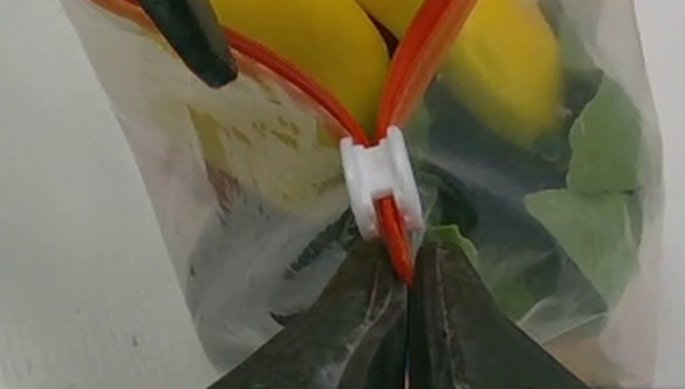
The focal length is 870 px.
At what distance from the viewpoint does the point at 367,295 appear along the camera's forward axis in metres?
0.117

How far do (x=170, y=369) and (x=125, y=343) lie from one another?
0.073 feet

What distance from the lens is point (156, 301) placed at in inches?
14.98

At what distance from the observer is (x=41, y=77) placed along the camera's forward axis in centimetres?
44.0

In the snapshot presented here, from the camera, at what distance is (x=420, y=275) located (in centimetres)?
12.1

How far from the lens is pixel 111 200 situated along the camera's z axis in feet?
1.332

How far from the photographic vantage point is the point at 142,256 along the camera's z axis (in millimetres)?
391

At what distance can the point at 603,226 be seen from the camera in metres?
0.196

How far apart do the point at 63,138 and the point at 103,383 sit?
124 mm

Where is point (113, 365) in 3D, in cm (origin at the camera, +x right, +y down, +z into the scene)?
(-9.2, 6.9, 36.6)

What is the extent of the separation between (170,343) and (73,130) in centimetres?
12.1

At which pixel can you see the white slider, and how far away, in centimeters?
(381, 176), 13.2 centimeters

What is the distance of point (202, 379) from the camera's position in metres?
0.363

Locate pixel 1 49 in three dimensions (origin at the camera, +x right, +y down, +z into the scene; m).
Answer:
(-0.171, -0.074, 0.450)
